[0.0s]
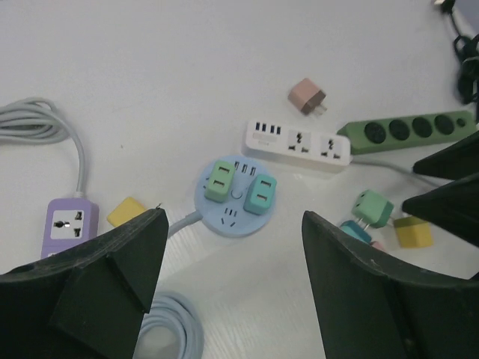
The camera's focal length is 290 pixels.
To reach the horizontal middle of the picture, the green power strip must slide left.
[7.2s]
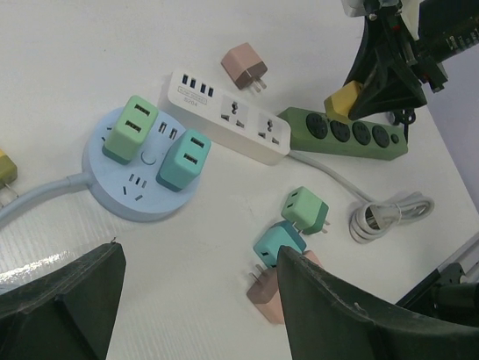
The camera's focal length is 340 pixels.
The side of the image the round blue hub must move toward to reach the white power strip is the right.
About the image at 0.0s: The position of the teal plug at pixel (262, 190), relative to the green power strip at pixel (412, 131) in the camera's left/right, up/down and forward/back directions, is 24.8 cm to the left, 9.1 cm down and 12.2 cm back.
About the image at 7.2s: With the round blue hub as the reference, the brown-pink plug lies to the right in the picture.
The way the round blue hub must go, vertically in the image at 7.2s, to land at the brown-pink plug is up.
